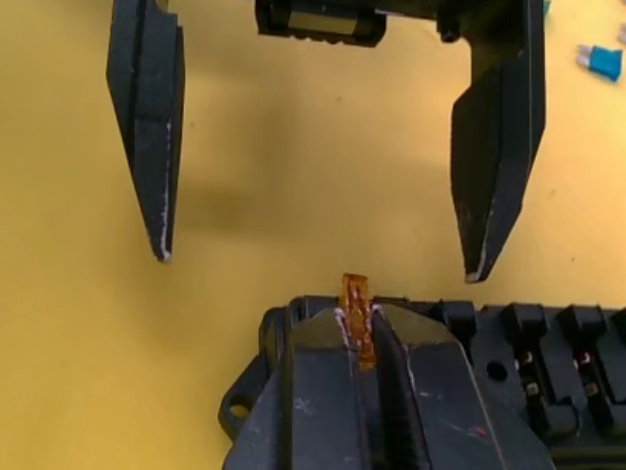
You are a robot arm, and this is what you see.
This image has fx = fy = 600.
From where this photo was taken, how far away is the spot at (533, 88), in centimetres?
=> 15 centimetres.
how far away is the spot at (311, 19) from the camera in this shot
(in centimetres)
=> 17 centimetres.
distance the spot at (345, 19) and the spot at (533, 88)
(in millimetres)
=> 56 millimetres.
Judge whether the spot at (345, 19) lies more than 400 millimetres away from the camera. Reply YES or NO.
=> NO.
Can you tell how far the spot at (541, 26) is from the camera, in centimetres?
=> 15 centimetres.
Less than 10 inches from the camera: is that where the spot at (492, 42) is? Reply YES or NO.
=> YES.
